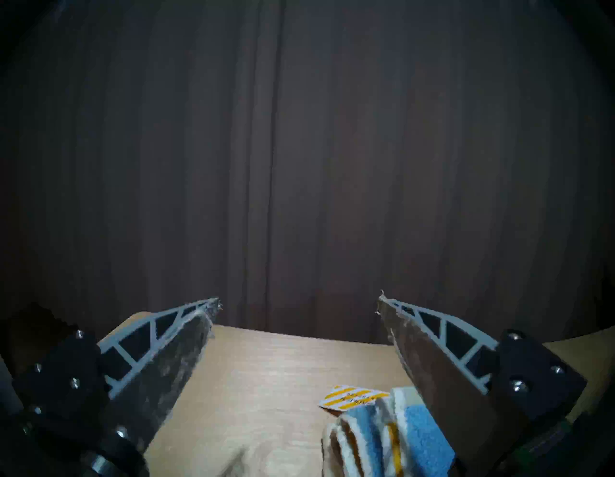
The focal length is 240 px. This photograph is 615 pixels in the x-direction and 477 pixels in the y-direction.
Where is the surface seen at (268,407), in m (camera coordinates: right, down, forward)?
(-0.037, 0.179, 0.227)

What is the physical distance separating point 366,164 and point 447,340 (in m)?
0.766

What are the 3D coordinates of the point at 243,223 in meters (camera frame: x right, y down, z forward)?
(-0.221, -0.049, 0.862)

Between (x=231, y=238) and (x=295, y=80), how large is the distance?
1.955 feet

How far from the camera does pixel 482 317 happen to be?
2.789 feet

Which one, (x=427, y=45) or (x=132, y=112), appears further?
(x=132, y=112)

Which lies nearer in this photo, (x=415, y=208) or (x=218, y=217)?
(x=415, y=208)

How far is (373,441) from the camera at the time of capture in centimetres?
11.3

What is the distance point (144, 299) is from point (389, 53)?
1.376 m

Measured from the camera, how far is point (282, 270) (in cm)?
90.0

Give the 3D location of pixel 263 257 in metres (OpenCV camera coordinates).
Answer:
(-0.152, 0.076, 0.891)

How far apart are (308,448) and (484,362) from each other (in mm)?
206

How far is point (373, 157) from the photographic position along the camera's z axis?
762 mm

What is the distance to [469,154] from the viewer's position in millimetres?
713

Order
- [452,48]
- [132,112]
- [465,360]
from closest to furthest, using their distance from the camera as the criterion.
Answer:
[465,360], [452,48], [132,112]

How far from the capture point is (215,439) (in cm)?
18.5

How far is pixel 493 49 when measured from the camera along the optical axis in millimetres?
608

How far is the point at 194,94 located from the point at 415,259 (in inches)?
38.96

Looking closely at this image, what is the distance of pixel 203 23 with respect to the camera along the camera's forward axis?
2.288ft

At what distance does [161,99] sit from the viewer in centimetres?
77.7

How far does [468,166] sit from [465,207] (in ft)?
0.461

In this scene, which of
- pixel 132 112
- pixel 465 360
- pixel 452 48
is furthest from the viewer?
pixel 132 112

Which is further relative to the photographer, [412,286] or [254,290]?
[254,290]
